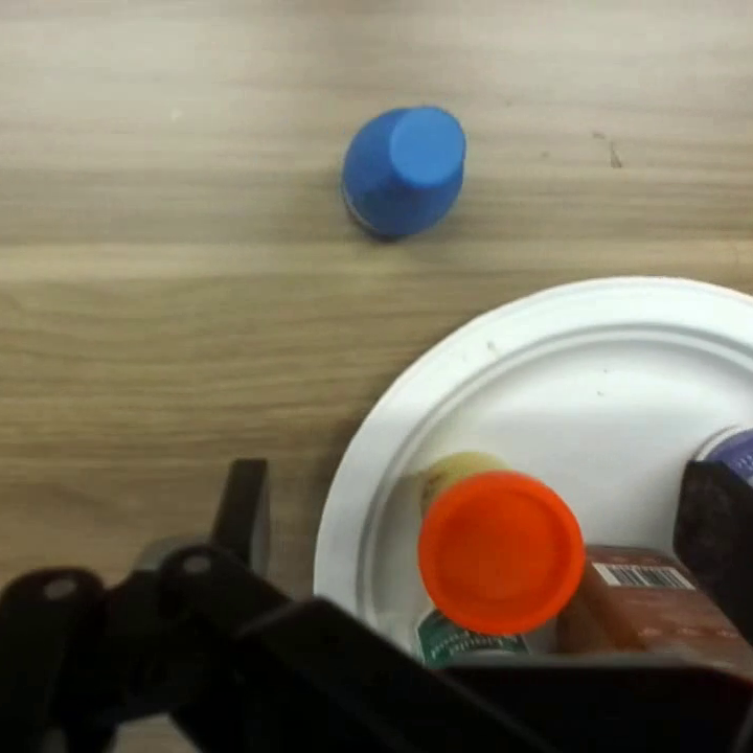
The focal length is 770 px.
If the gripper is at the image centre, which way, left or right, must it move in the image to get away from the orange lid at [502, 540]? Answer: left
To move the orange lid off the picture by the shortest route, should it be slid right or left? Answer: right
